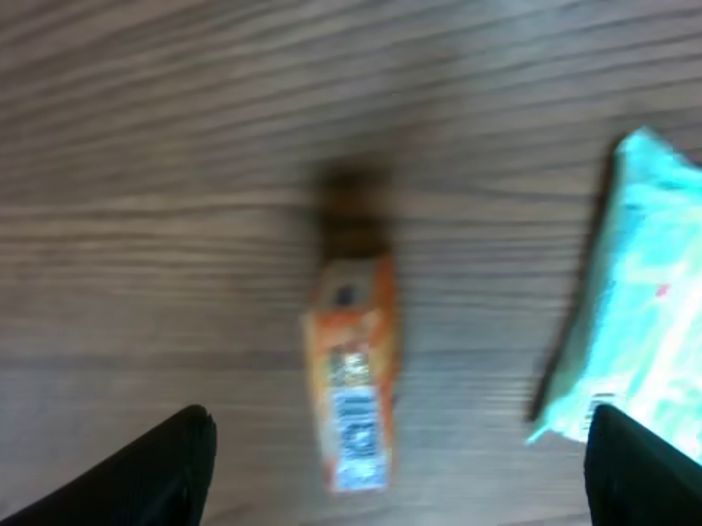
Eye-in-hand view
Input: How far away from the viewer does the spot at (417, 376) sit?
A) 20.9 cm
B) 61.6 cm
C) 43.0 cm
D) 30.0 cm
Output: A) 20.9 cm
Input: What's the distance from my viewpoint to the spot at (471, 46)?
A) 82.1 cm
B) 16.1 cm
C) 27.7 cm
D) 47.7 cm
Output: B) 16.1 cm
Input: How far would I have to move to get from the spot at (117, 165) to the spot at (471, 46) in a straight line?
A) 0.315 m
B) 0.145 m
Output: B) 0.145 m
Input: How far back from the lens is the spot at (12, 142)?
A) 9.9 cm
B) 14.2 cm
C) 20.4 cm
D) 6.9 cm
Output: C) 20.4 cm
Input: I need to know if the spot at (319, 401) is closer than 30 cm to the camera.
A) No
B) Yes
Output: B) Yes
